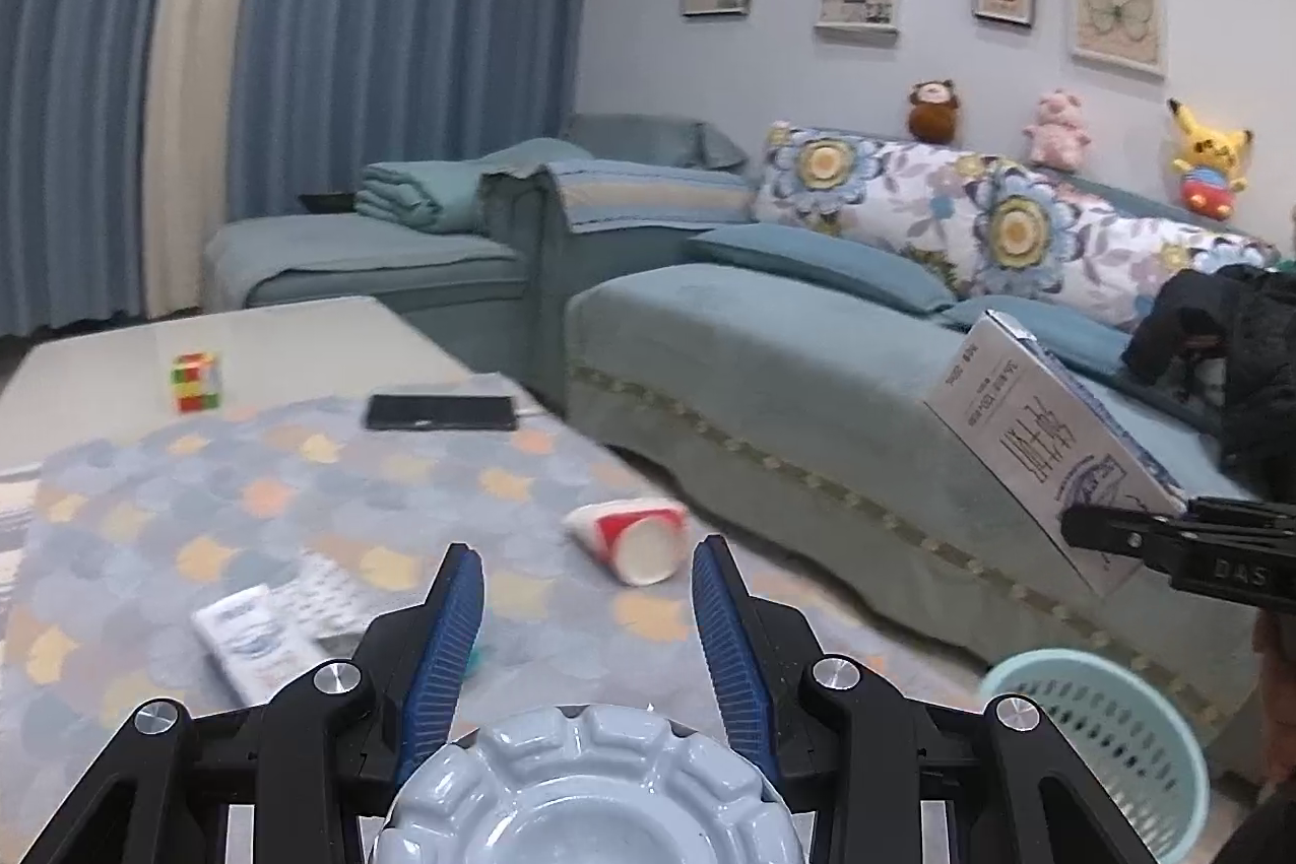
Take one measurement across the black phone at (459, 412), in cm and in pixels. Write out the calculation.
Real size ≈ 16.2 cm
Opposite edges: (366, 412), (515, 412)
Size in pixels = 515 - 366 = 149 px
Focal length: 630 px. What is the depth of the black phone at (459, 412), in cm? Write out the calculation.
Depth = focal length * real size / size in pixels = 630 * 16.2 / 149 = 68.5 cm
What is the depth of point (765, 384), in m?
1.06
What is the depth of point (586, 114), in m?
2.45
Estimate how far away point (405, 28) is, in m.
2.03
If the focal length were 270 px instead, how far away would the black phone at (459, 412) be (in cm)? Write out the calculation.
Depth = focal length * real size / size in pixels = 270 * 16.2 / 149 = 29.4 cm
